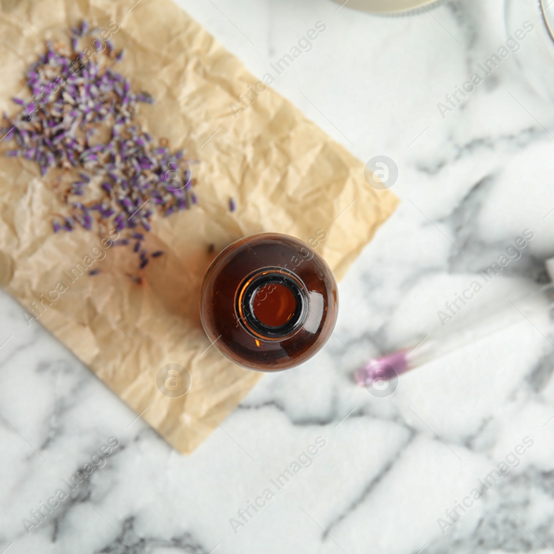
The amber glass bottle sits 19.2 centimeters from the camera.
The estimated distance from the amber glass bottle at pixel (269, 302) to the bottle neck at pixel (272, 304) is 0.1 centimeters.
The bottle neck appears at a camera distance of 19.2 centimeters.
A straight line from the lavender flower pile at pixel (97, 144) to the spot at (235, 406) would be 9.4 centimeters long.
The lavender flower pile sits 22.5 centimeters from the camera.
